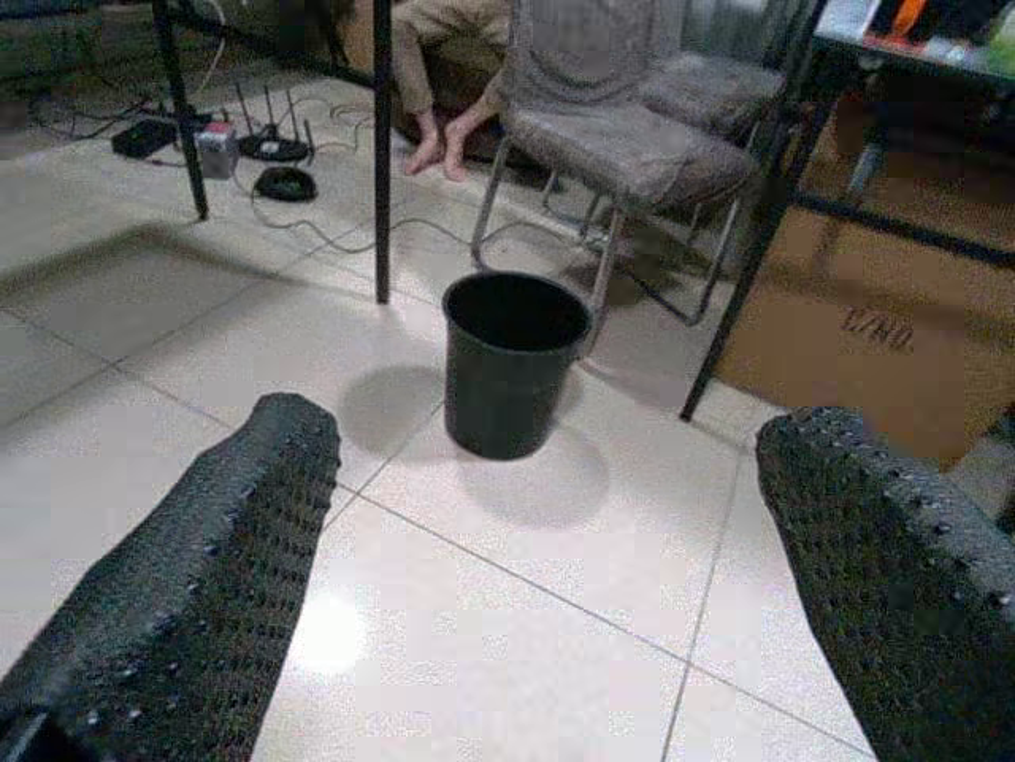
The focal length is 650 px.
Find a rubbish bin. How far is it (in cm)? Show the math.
Location: (516, 384)
Edges: (448, 367), (570, 364)
Apparent span = √((570 − 448)² + (367 − 364)²) = 122 px
True span ≈ 19.9 cm
Distance = focal length × true span / apparent span = 650 × 19.9 / 122 = 106.0 cm
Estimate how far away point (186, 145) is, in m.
1.511
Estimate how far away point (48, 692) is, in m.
0.050
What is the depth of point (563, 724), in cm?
78.7
